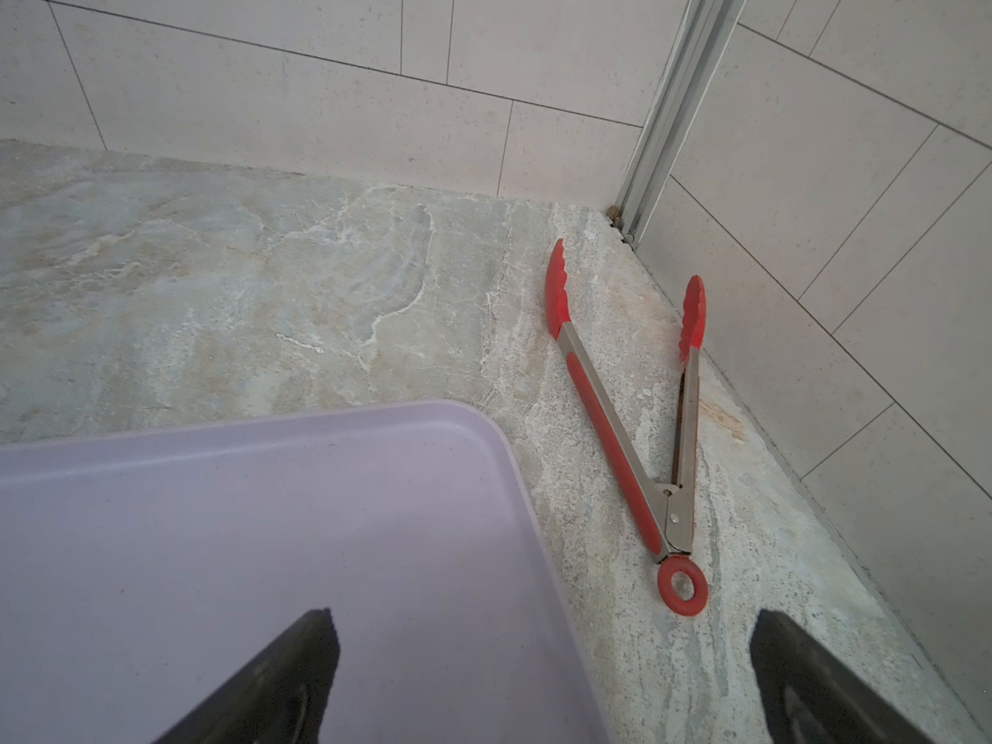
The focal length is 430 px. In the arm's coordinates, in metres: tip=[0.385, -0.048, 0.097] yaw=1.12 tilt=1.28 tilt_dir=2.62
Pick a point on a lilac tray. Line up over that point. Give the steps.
Lilac tray: pixel (144, 551)
Spot straight below the gripper: (481, 723)
Offset right in the picture ≈ -0.126 m
Offset up in the picture ≈ 0.043 m
Picture right, in the arm's axes = (cos(yaw), sin(yaw)) = (cos(1.12), sin(1.12)) = (0.436, 0.900)
Picture up, in the arm's axes = (-sin(yaw), cos(yaw)) = (-0.900, 0.436)
Move = offset right × picture right + offset up × picture up = -0.126 × (0.436, 0.900) + 0.043 × (-0.900, 0.436) = (-0.094, -0.095) m
Target = tip + move = (0.385, -0.048) + (-0.094, -0.095) = (0.291, -0.143) m
Length of the move = √((-0.094)² + (-0.095)²) = 0.134 m
Lined up already (within 0.02 m)? 0.134 ≥ 0.02, so no
